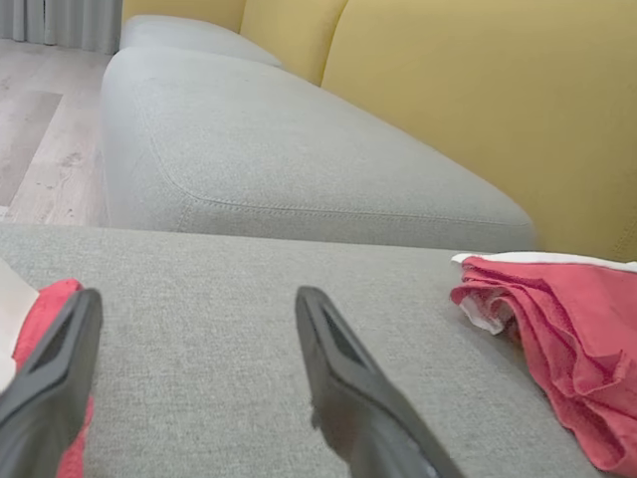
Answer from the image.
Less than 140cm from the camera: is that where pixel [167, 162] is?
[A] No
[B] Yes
B
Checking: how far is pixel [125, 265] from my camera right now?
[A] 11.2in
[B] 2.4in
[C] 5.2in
A
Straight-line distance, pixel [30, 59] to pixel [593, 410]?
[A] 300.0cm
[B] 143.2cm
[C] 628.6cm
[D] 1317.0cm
A
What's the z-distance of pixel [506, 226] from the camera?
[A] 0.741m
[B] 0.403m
A
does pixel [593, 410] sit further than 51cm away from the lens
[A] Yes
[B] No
B
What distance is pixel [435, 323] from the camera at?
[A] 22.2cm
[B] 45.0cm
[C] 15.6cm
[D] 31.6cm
D
